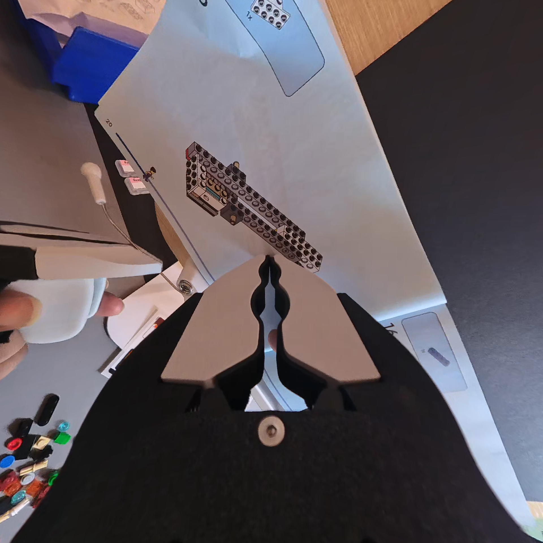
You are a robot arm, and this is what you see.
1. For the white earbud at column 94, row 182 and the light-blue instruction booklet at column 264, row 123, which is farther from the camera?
Farther: the white earbud
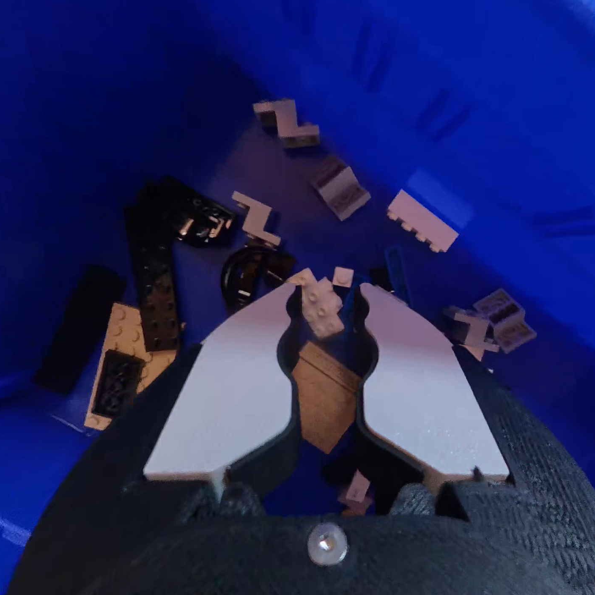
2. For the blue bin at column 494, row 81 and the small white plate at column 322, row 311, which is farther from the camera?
Farther: the small white plate
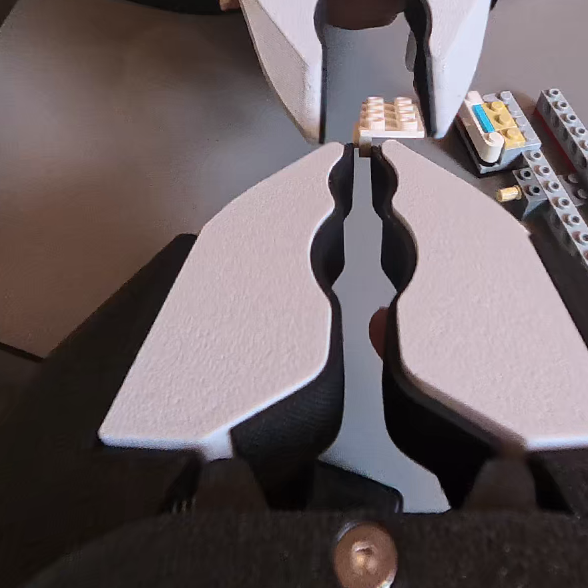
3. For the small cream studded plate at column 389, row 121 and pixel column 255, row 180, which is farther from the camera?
Farther: pixel column 255, row 180
